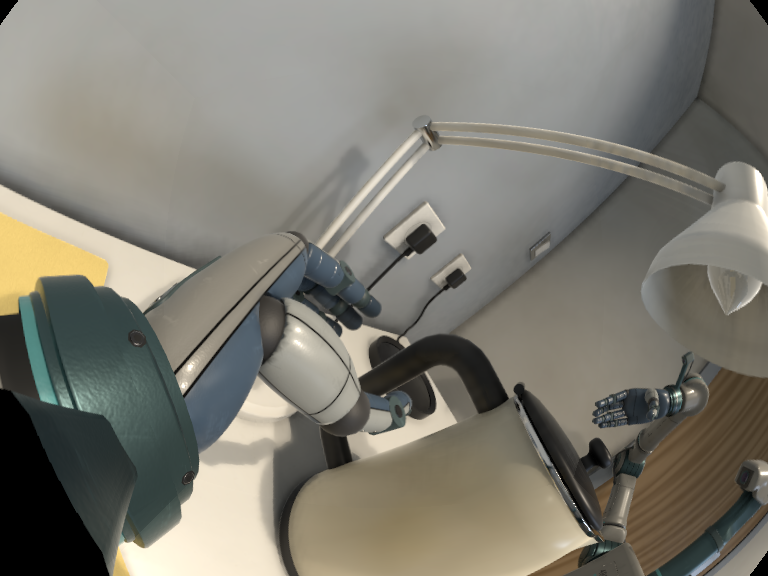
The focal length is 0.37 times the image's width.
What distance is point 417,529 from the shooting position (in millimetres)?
109

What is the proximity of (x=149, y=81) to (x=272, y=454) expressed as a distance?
0.330m

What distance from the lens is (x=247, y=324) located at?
0.067 meters

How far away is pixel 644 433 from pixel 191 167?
100.0cm

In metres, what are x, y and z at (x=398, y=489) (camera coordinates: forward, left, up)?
(0.134, -0.008, -0.117)

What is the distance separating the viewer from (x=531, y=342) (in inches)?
31.76

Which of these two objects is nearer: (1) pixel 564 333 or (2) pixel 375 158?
(2) pixel 375 158

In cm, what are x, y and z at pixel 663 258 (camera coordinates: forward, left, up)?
(9.9, -15.4, 1.6)

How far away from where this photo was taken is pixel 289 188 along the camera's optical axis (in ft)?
0.906

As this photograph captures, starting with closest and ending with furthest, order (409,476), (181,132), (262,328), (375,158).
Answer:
(262,328), (409,476), (181,132), (375,158)

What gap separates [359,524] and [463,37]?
42.8 cm

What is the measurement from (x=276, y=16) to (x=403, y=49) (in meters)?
0.125

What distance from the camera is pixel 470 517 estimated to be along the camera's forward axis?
10.2 centimetres

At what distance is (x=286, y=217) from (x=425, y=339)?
213 millimetres

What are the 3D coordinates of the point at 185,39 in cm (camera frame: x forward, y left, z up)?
(11.3, 15.1, 18.8)

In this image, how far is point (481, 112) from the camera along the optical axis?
0.301m

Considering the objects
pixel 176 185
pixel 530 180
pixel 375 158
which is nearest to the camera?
pixel 176 185

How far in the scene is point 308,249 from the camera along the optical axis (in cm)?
13.2

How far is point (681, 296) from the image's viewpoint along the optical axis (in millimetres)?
131

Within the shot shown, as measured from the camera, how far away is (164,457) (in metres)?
0.033

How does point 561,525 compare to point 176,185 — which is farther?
point 176,185

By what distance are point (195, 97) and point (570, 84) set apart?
520 millimetres

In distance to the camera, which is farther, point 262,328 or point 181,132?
point 181,132
